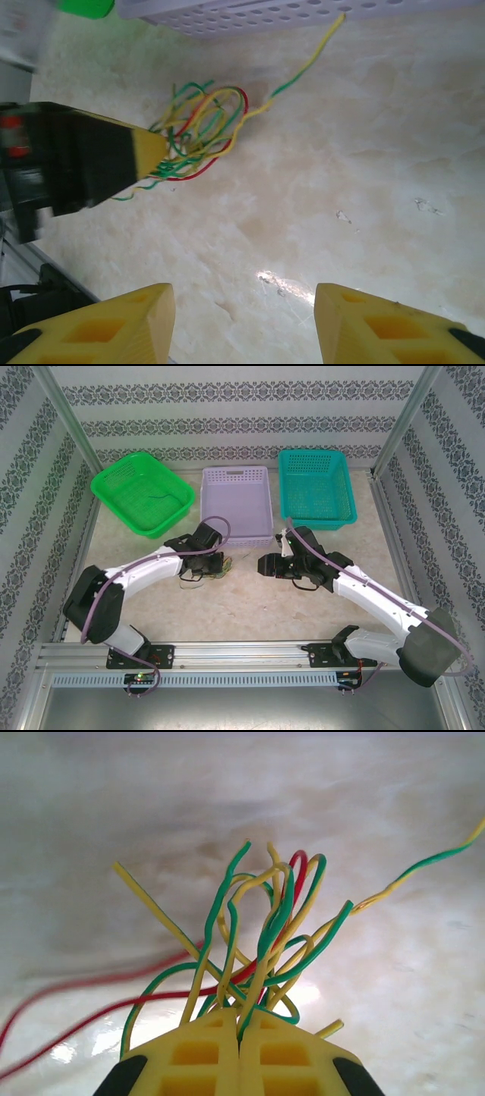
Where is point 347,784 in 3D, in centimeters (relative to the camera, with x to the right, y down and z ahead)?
(6.0, -7.2, 16.1)

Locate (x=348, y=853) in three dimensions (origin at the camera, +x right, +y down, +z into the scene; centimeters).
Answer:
(6.2, -3.5, 16.7)

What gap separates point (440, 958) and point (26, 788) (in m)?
0.25

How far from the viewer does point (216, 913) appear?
141 mm

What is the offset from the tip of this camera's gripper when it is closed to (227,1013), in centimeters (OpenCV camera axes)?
(-0.4, -0.6, -0.7)

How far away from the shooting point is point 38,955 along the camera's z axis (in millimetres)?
129

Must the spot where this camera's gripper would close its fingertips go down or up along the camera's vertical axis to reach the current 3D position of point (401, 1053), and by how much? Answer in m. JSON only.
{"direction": "down", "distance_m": 0.058}

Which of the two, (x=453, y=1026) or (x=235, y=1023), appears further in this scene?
(x=453, y=1026)

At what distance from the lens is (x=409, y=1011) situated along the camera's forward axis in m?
0.20

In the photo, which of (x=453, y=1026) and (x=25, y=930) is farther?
(x=453, y=1026)

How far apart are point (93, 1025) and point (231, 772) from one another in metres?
0.14

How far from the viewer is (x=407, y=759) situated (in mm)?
171

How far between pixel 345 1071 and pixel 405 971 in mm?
159

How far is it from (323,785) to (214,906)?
3.43 inches

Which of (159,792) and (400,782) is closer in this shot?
(159,792)

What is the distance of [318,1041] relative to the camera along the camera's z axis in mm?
71

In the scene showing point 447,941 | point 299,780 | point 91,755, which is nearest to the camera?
point 91,755

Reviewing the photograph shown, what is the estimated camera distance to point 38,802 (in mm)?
121

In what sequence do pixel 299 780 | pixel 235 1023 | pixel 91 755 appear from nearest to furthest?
pixel 235 1023, pixel 91 755, pixel 299 780

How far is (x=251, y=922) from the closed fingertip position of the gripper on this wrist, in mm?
70

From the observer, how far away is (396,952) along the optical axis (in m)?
0.19

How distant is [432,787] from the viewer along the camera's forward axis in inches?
7.02

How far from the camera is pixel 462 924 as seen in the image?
0.659 ft

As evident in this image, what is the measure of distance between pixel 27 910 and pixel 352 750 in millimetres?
178

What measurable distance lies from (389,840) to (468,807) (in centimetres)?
6.5

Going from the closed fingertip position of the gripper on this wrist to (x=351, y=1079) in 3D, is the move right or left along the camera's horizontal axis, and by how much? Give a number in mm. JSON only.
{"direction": "right", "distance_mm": 21}

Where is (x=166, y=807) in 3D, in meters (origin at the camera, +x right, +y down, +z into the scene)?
(-0.033, -0.050, 0.136)
